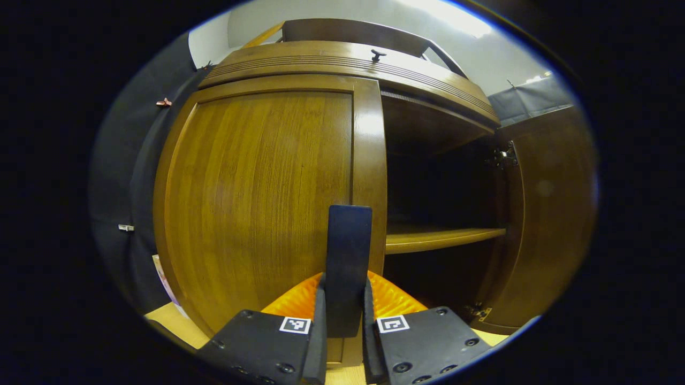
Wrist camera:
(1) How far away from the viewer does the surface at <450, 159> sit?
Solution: ~38.7 centimetres
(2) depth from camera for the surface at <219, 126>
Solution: ~14.3 centimetres
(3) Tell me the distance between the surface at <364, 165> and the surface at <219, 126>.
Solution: ~16.8 centimetres
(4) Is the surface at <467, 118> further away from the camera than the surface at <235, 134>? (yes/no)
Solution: yes
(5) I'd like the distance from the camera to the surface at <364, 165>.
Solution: ~15.5 centimetres
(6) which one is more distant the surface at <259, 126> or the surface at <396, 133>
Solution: the surface at <396, 133>
